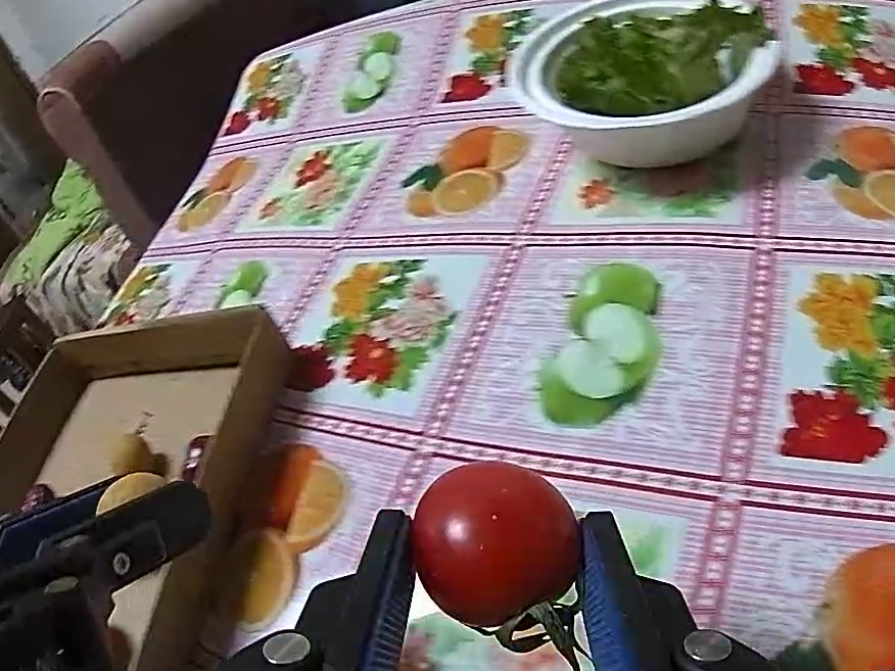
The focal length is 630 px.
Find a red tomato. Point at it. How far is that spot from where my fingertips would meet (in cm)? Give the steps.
Where the fingertips would meet: at (496, 539), depth ~ 12.9 cm
Red tomato: at (496, 556), depth ~ 10.7 cm
Forward = object depth - fingertip depth = 10.7 - 12.9 = -2.2 cm
Right of the fingertips ~ 0.0 cm
Down from the fingertips ~ -0.3 cm
Total distance = sqrt(forward**2 + right**2 + down**2) = sqrt((-2.2)**2 + 0.0**2 + (-0.3)**2) = 2.2 cm
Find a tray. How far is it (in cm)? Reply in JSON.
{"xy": [167, 342], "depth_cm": 33.0}
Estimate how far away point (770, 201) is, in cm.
27.4
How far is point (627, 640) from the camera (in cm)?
8.1
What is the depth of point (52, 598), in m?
0.088
